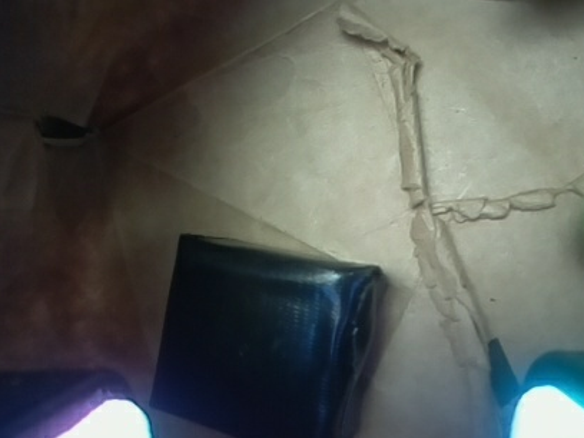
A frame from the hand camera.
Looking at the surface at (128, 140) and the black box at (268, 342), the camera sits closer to the black box at (268, 342).
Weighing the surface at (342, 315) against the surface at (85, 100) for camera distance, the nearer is the surface at (342, 315).
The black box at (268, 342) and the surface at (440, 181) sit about 0.054 metres from each other.
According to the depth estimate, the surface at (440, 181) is 0.110 metres from the camera.
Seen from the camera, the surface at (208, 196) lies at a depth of 0.131 metres.
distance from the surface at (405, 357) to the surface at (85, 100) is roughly 0.107 metres
